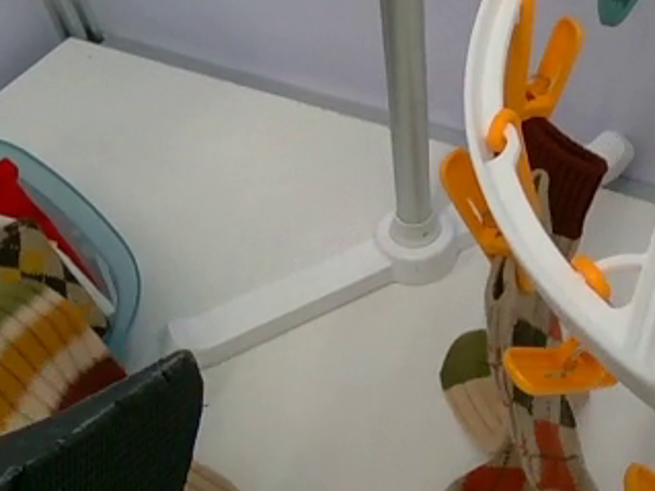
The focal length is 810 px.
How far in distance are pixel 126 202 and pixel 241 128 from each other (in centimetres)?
11.5

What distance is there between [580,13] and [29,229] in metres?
0.379

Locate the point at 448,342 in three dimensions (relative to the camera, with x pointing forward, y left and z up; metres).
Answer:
(0.530, -0.081, -0.064)

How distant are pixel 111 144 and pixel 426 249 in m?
0.314

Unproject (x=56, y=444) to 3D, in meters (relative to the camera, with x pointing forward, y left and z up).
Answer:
(0.106, 0.034, -0.025)

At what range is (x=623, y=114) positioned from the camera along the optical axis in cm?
58.4

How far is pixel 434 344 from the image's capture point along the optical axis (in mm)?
530

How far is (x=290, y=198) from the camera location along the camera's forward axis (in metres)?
0.645

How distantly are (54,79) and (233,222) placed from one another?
278 mm

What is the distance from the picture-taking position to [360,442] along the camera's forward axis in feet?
1.607

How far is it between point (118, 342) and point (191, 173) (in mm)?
230

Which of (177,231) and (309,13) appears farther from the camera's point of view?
(309,13)

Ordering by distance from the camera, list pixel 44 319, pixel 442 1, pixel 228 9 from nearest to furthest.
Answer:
pixel 44 319
pixel 442 1
pixel 228 9

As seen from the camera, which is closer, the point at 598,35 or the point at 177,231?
the point at 598,35

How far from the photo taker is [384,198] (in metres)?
0.629

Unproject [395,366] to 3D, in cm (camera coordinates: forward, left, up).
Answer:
(52.3, -4.5, -7.9)

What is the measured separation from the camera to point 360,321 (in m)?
0.552

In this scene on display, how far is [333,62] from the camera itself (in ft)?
2.343

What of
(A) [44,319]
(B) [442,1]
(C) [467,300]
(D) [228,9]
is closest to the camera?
(A) [44,319]

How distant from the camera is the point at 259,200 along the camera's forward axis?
64.8cm

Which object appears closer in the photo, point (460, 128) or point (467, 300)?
point (467, 300)

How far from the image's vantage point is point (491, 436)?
47.5 centimetres

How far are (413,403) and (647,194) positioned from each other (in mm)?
256
